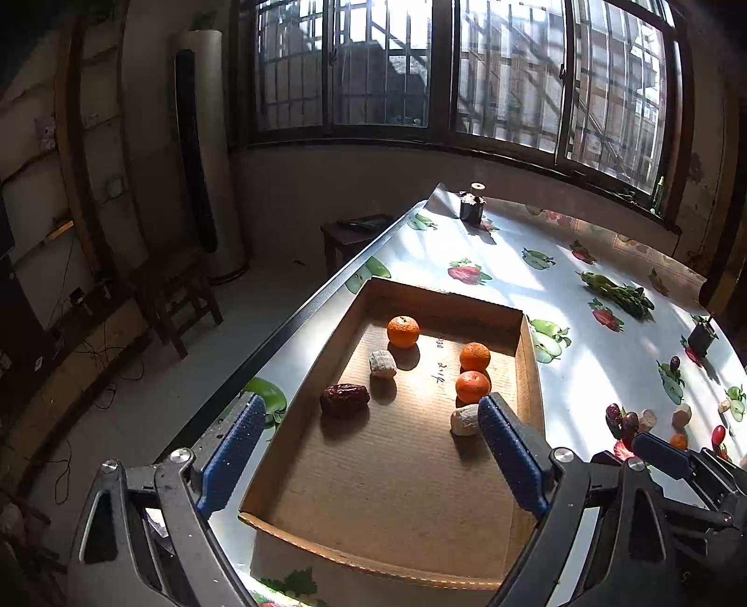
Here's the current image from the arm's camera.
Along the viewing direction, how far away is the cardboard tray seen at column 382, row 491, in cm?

19.4 centimetres

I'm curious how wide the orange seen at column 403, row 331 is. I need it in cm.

3.5 centimetres

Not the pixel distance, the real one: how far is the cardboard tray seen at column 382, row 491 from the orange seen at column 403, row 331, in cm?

16.3 centimetres

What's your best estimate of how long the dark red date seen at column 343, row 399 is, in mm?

44 millimetres

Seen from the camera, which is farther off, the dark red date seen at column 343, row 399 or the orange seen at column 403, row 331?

the orange

